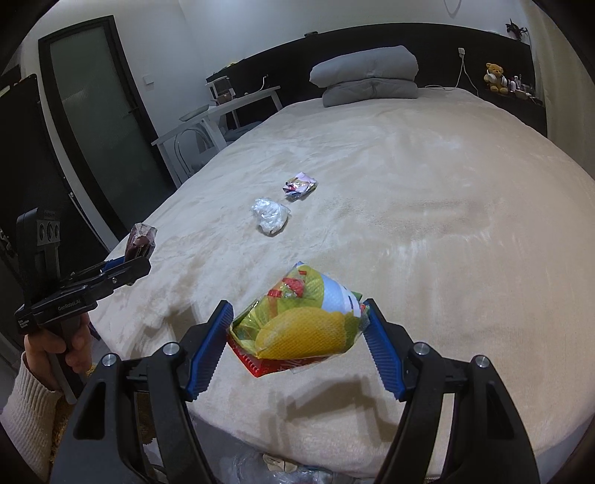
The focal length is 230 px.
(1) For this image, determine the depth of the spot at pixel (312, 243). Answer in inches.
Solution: 11.9
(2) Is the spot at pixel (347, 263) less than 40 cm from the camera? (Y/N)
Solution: Y.
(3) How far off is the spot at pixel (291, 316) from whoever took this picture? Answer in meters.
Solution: 0.095
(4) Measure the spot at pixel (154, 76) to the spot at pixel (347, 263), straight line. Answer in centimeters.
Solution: 203.9
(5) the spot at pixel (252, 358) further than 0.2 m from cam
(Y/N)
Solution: N.
